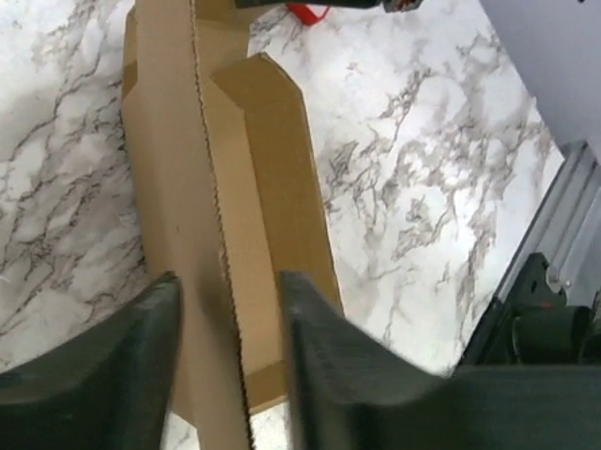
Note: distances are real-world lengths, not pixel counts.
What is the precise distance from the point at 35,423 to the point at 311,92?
38.5 centimetres

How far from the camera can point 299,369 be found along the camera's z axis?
0.346 feet

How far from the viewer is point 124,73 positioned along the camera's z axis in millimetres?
303

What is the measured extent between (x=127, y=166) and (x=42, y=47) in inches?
3.19

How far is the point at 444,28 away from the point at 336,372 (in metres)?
0.539

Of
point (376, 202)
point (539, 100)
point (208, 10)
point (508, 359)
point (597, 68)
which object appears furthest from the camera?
point (539, 100)

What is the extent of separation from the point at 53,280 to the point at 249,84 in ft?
0.569

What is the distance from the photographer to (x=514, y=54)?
26.28 inches

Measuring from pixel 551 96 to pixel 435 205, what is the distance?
0.995 feet

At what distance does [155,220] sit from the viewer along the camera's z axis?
27.6 cm

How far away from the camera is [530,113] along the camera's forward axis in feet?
2.083

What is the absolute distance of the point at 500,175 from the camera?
57.0 centimetres

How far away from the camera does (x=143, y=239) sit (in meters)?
0.300

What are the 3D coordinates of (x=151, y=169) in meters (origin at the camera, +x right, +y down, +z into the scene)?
(-0.078, -0.029, 0.270)

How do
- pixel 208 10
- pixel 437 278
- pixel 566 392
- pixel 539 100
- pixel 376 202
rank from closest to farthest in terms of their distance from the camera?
pixel 566 392
pixel 208 10
pixel 376 202
pixel 437 278
pixel 539 100

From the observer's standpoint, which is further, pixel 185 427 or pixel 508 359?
pixel 508 359

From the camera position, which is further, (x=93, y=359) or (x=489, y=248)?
(x=489, y=248)

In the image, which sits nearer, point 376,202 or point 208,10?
point 208,10

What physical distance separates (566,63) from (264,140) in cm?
46.8

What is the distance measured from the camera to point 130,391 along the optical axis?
0.290ft

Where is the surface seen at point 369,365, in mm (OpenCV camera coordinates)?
(10, 21, 82)

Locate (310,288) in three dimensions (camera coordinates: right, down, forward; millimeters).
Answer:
(2, 15, 126)

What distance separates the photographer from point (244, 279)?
1.117 ft
